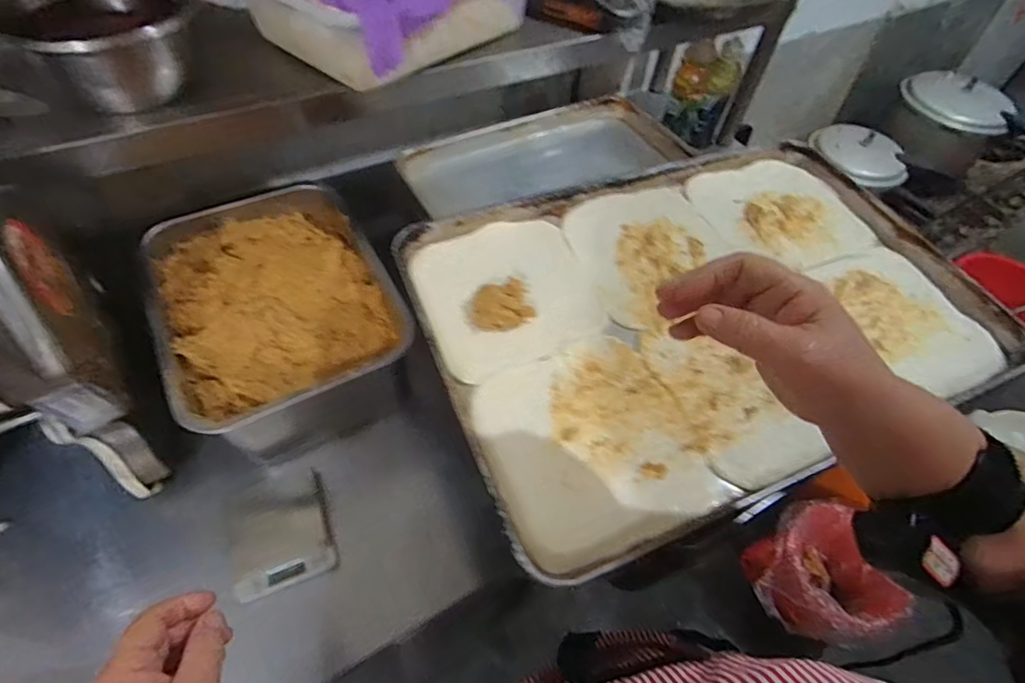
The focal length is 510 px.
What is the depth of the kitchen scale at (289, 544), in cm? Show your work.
Edge pixels: (229, 552), (331, 523)
Real size ≈ 12.3 cm
Size in the image = √((331 − 229)² + (552 − 523)²) = 106 px
Depth = focal length × real size ÷ size in the image = 510 × 12.3 ÷ 106 = 59.2 cm
